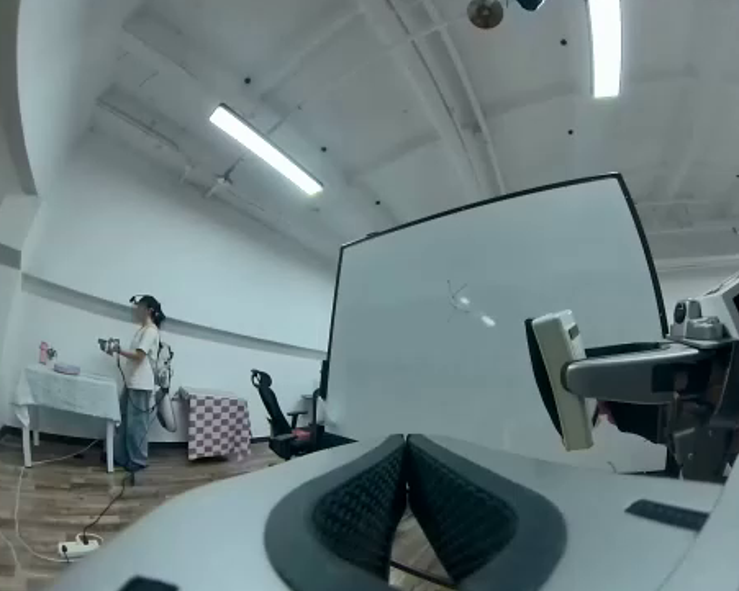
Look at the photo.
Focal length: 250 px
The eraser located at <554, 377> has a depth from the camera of 14 cm.
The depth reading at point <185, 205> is 262 cm.
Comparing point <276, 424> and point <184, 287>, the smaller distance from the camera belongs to point <276, 424>.
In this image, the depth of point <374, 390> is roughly 91 cm.
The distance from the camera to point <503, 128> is 224 cm.
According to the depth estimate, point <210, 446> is 220 cm from the camera.
